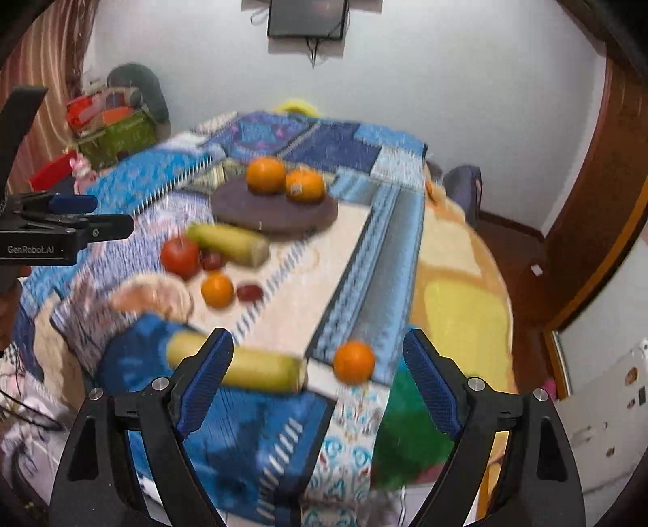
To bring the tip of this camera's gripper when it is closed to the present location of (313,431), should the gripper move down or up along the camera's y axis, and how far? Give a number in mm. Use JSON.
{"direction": "down", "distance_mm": 93}

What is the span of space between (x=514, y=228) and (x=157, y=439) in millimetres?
2269

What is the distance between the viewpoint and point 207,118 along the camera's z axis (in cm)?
129.0

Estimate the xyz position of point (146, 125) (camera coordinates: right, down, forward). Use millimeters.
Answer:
(-1134, -946, 1173)

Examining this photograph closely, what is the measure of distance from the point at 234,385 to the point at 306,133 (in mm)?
629

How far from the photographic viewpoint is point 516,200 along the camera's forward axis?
4.503 feet

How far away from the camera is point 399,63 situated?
954 millimetres

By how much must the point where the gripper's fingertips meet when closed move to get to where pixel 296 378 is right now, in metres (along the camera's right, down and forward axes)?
(-0.017, 0.049, 0.052)

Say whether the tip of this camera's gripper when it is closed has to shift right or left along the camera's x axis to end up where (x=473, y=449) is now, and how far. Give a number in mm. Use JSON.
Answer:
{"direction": "right", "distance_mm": 40}

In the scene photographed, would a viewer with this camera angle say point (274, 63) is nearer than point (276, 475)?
No

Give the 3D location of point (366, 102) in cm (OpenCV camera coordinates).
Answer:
(27.8, -92.6, 115.7)

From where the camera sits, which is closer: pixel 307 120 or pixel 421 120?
pixel 307 120

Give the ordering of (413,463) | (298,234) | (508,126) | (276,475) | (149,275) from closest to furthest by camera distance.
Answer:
(276,475)
(413,463)
(149,275)
(298,234)
(508,126)

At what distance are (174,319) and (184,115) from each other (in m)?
1.667

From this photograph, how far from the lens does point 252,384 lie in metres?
0.176

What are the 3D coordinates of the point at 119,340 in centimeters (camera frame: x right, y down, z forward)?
(-19.3, 7.0, 18.1)

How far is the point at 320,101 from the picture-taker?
119.2cm

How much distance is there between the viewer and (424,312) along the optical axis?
26.6cm

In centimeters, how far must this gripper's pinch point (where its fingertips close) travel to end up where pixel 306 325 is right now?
11.8

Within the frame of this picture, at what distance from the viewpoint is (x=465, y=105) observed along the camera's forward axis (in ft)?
3.372

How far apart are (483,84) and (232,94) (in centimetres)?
149.7

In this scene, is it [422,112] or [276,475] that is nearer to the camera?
[276,475]

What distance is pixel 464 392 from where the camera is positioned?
0.214 feet

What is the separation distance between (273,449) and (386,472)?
9.5 cm

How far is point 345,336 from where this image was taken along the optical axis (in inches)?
9.49

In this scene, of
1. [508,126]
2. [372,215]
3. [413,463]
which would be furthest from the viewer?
[508,126]

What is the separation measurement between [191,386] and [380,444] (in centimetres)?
17.4
